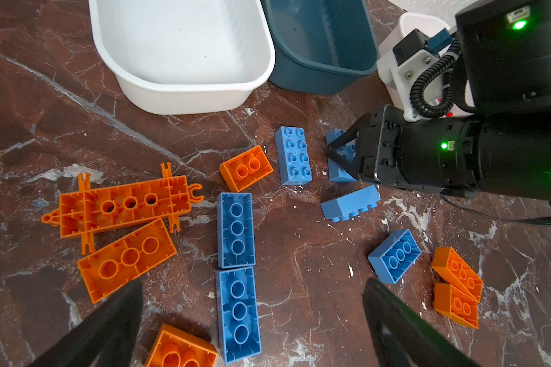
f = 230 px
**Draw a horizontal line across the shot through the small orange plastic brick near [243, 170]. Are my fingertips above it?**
no

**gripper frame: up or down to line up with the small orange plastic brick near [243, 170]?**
down

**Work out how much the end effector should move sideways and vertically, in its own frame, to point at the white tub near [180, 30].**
8.5 cm to the left and 10.1 cm up

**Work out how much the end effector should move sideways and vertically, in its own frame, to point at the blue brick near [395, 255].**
17.4 cm to the right and 12.5 cm down

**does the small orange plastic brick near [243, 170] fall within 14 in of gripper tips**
yes

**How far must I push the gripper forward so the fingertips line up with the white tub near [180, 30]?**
26.2 cm

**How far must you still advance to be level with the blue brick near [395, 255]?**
13.3 cm

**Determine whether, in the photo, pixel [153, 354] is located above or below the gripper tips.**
below

